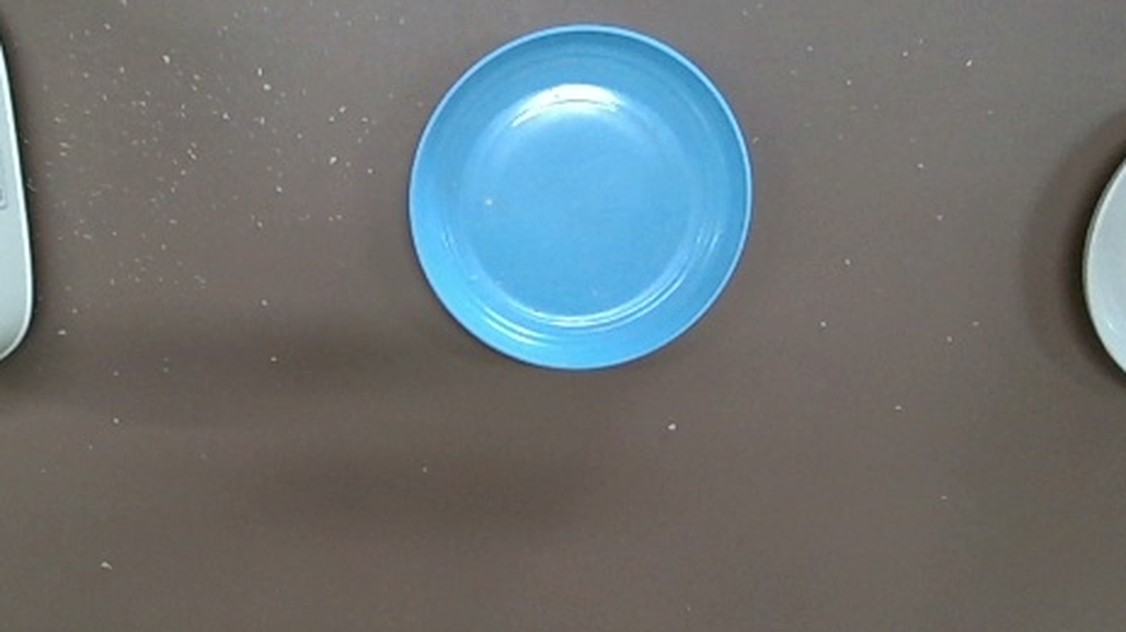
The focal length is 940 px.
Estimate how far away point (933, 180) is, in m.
0.568
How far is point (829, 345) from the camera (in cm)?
59.2
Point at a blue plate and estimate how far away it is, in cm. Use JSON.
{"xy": [582, 173], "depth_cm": 55.4}
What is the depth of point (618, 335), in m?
0.570
